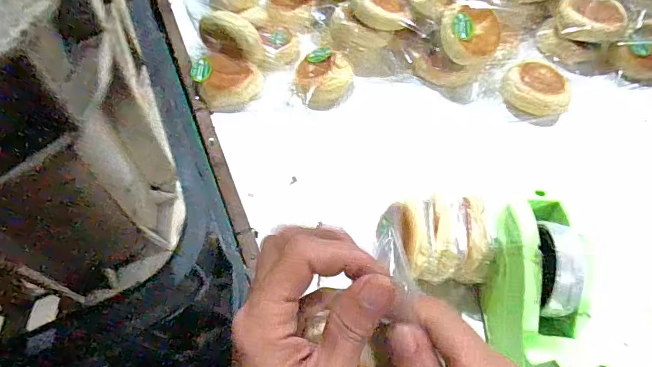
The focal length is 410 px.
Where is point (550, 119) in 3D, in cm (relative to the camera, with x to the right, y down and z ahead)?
(31.6, -9.1, 58.1)

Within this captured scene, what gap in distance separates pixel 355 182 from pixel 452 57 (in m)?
0.23

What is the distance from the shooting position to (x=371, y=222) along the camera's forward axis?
19.64 inches

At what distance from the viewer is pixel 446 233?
41.8cm

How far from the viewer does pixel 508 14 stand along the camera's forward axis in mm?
689

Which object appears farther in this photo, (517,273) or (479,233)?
(479,233)

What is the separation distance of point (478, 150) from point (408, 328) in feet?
1.36

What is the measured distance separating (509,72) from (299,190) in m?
0.36

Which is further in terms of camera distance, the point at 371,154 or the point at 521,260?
the point at 371,154

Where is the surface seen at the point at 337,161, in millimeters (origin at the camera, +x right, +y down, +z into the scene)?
(16, -30, 558)

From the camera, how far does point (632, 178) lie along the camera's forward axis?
21.20 inches

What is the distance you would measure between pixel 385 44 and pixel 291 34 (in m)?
0.15

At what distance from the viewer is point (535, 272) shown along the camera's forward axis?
1.195ft

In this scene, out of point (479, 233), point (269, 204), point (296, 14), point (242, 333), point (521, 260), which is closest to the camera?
point (242, 333)

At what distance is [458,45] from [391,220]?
0.29 meters

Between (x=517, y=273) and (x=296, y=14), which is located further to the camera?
(x=296, y=14)

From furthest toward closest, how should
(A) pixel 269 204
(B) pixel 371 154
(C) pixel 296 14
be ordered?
(C) pixel 296 14 → (B) pixel 371 154 → (A) pixel 269 204

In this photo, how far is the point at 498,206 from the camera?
0.41 meters

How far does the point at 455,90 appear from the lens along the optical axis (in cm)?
60.1

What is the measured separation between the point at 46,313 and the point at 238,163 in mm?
368

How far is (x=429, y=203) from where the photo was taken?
42.7 centimetres

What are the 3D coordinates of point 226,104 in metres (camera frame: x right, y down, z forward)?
(-0.144, -0.114, 0.593)

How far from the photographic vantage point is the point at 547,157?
0.55 m
